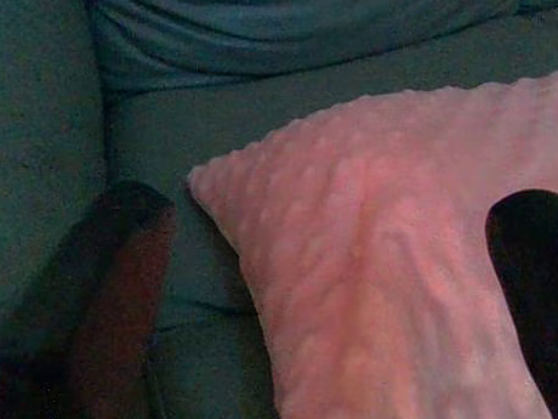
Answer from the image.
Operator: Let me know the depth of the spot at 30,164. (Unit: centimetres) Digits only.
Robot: 23.5
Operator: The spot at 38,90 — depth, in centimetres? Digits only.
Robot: 27.6
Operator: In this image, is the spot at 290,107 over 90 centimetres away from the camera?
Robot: No.
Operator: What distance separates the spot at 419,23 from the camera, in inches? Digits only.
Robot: 19.1
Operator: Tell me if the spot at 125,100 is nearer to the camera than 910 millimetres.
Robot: Yes.
